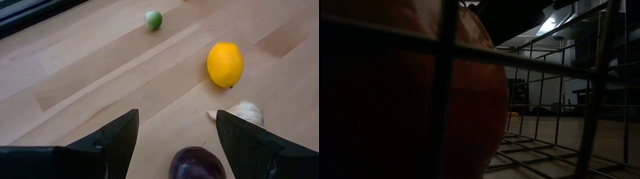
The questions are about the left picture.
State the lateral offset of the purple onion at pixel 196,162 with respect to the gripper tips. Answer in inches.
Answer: To be in line with the purple onion at pixel 196,162, the fingertips should slide 1.2 inches right.
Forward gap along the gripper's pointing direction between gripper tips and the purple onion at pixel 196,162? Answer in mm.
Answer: The forward offset of the purple onion at pixel 196,162 from the gripper's fingertips along the gripper's pointing direction is 45 millimeters.
